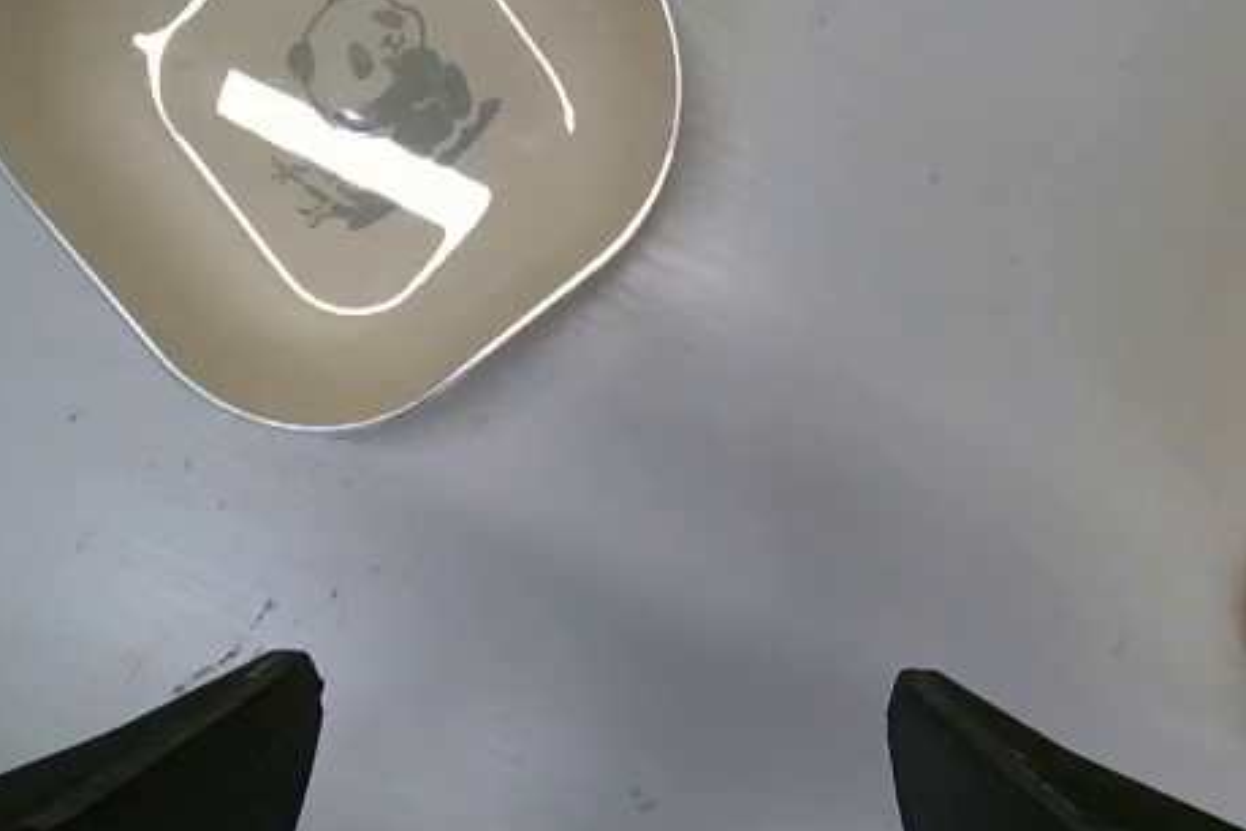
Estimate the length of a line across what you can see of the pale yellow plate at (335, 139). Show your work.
Real size ≈ 15.6 cm
Edge pixels: (1, 165), (669, 165)
Size in the image = 669 − 1 = 668 px
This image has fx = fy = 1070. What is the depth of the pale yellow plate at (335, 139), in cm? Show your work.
Distance = focal length × real size / size in the image = 1070 × 15.6 / 668 = 25.0 cm
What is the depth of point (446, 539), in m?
0.292
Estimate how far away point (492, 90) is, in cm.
27.0
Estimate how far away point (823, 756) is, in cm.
30.5
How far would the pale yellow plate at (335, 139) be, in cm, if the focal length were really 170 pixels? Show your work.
Distance = focal length × real size / size in the image = 170 × 15.6 / 668 = 4.0 cm
